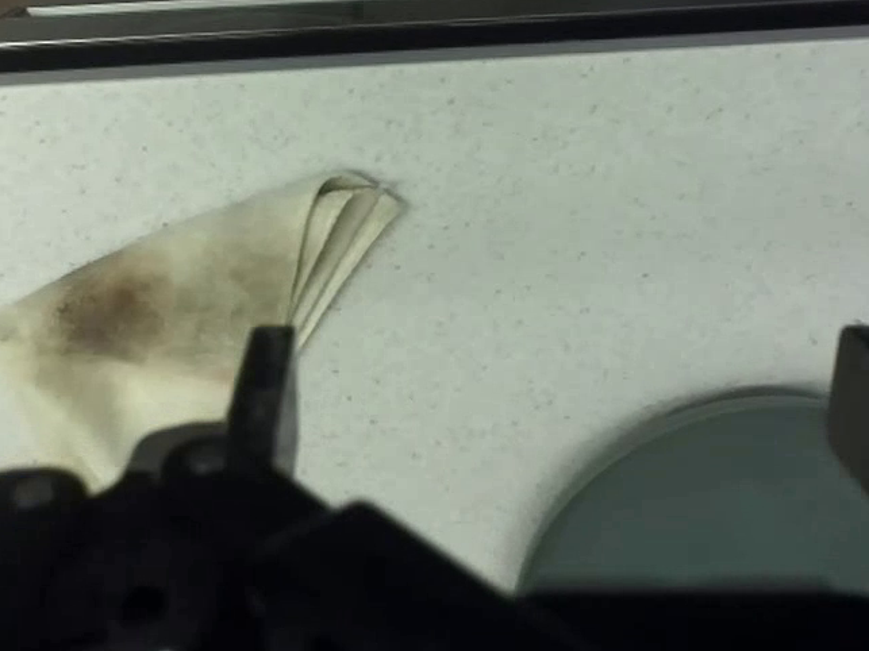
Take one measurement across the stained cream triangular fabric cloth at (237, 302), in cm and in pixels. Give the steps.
Real span ≈ 19.5 cm
Edges: (22, 410), (394, 224)
Apparent span = sqrt((394 - 22)^2 + (410 - 224)^2) = 416 px
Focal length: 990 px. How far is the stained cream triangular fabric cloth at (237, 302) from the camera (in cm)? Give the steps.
Depth = focal length * real span / apparent span = 990 * 19.5 / 416 = 46.4 cm
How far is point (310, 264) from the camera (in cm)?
45.6
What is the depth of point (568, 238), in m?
0.477
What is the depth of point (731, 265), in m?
0.485
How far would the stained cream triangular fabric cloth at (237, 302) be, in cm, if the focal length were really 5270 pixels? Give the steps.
Depth = focal length * real span / apparent span = 5270 * 19.5 / 416 = 247.0 cm
